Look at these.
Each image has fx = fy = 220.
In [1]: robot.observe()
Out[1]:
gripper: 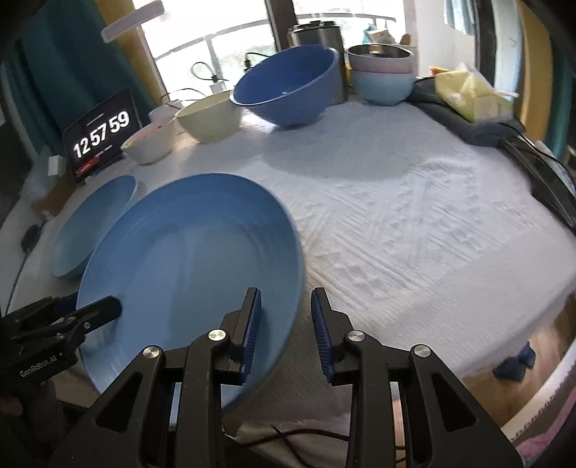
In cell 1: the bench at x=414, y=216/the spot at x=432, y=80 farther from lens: spot at x=432, y=80
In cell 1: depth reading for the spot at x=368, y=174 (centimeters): 20
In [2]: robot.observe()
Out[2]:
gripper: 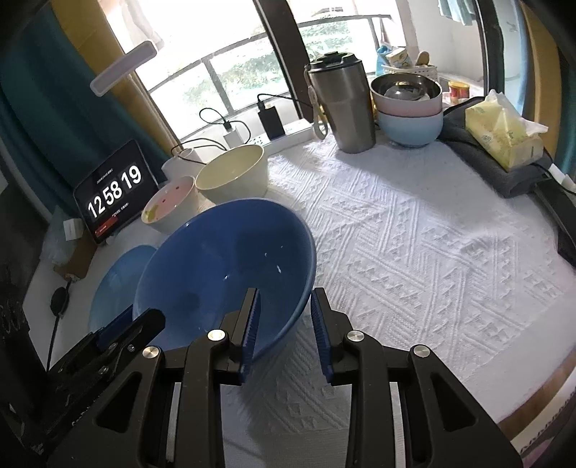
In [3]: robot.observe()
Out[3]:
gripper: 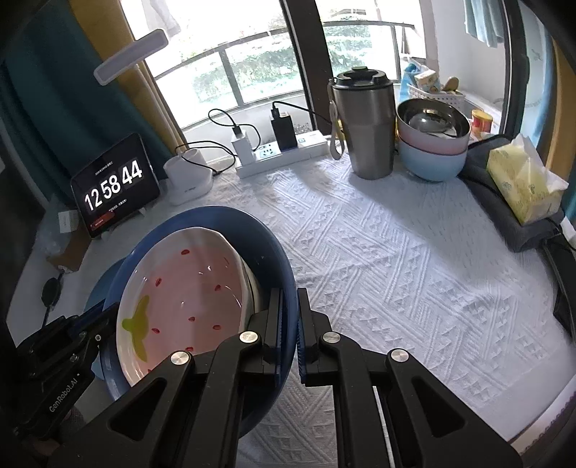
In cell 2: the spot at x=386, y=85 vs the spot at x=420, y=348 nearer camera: spot at x=420, y=348
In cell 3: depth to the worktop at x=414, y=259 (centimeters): 22
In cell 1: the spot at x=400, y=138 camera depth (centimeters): 23
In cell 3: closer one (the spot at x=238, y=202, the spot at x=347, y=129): spot at x=347, y=129
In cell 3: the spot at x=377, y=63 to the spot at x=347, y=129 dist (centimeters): 204
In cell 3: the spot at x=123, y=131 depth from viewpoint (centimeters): 37
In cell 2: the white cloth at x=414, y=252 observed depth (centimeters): 20
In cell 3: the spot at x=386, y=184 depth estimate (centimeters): 31
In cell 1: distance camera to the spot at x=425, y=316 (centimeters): 11
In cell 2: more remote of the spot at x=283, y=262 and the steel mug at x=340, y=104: steel mug at x=340, y=104
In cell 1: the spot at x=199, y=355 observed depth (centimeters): 6
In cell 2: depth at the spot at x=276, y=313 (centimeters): 20
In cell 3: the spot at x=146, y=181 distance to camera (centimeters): 42
